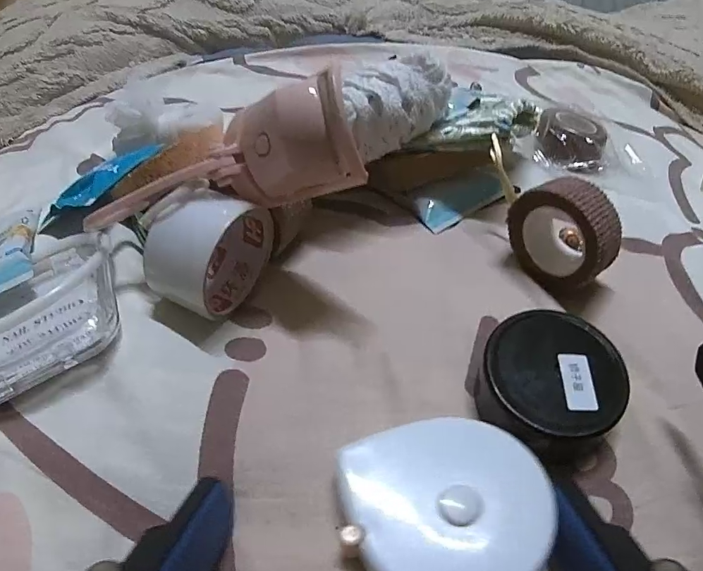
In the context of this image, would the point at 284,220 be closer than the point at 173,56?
Yes

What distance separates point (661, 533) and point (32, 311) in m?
0.22

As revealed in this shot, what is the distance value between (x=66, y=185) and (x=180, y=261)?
0.552ft

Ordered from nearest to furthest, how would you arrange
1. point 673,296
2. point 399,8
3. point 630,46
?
1. point 673,296
2. point 630,46
3. point 399,8

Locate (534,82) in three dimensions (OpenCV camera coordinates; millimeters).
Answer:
(165, -200, 354)

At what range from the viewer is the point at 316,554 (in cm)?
9.1

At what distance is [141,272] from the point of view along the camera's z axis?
16.5 cm

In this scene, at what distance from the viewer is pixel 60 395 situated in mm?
121

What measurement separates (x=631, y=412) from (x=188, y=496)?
138mm

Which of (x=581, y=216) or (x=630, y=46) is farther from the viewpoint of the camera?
(x=630, y=46)

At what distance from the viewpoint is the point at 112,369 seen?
0.13 m

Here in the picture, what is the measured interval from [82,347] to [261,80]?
0.29 meters

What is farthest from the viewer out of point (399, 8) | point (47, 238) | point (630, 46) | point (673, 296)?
point (399, 8)

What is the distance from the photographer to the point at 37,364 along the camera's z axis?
0.389 ft

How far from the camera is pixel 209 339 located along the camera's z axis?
0.14 m

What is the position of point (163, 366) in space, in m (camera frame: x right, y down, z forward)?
(-0.063, 0.025, 0.133)

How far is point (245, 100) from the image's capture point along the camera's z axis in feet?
1.04

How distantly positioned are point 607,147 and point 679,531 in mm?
254

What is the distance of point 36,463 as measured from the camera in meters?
0.10

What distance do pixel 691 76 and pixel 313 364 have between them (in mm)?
529

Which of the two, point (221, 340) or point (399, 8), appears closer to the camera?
point (221, 340)

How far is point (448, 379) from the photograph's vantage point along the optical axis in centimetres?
13.1

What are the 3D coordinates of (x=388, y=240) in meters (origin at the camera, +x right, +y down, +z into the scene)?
(0.016, -0.020, 0.188)
